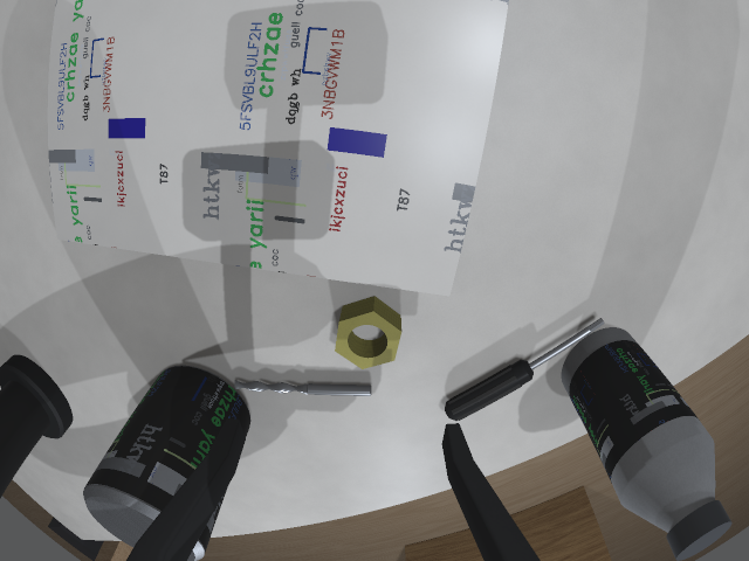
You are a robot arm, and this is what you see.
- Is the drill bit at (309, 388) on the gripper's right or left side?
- Left
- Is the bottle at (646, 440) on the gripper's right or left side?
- Right
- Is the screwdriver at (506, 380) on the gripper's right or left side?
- Right
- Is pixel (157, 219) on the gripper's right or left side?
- Left
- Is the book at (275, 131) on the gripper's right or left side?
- Left
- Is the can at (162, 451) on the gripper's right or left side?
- Left
